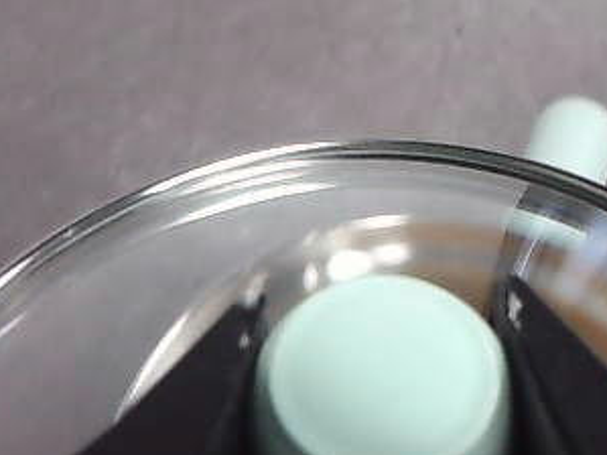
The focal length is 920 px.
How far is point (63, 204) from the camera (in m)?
0.461
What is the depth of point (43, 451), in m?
0.091
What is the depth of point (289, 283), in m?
0.159
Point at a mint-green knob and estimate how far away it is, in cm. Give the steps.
Pixel: (382, 413)
Edge pixels: (254, 423), (508, 423)
Size in the image = 508 − 254 = 254 px
True size ≈ 2.6 cm
Depth = focal length × true size / size in the image = 920 × 2.6 / 254 = 9.4 cm
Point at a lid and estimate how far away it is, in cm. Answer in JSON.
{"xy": [86, 321], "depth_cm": 15.5}
